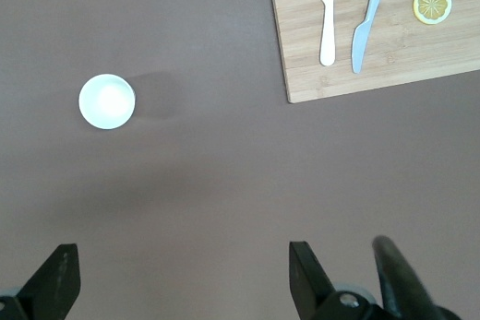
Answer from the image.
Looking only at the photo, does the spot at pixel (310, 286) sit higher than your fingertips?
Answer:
No.
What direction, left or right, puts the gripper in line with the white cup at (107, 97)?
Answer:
The answer is left.
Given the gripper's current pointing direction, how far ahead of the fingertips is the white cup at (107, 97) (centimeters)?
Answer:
It's 36.0 centimeters.
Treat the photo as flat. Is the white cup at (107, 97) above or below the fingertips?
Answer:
The white cup at (107, 97) appears above the fingertips in the photo.
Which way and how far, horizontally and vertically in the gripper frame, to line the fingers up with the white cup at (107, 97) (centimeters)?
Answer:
Move the gripper 12.9 centimeters left and 4.8 centimeters up.
